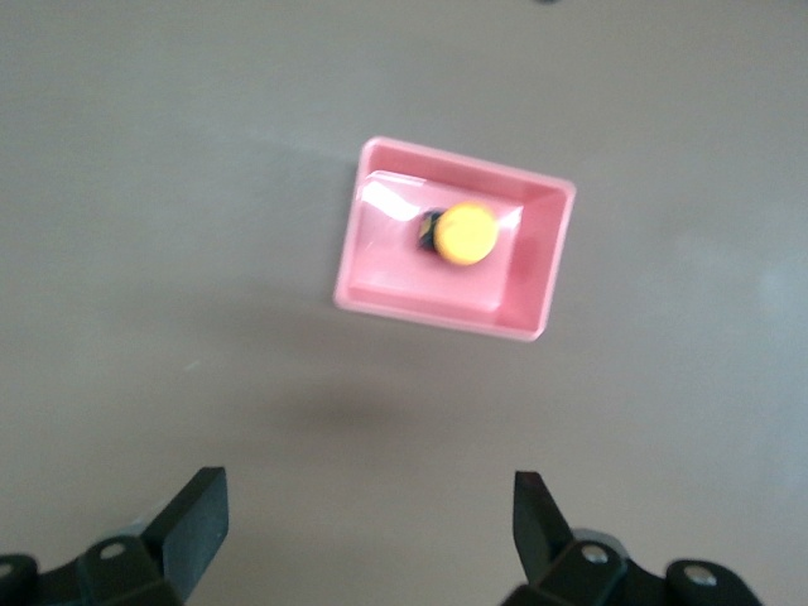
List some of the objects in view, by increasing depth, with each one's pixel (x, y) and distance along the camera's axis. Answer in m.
1. yellow and black bottle: [466, 232], 0.310 m
2. pink plastic tray: [383, 270], 0.386 m

